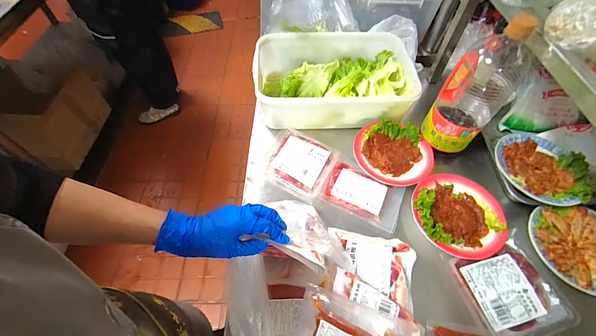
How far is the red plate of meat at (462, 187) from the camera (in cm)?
51.5
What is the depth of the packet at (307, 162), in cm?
58.7
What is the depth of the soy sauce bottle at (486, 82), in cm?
52.5
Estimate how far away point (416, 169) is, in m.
0.576
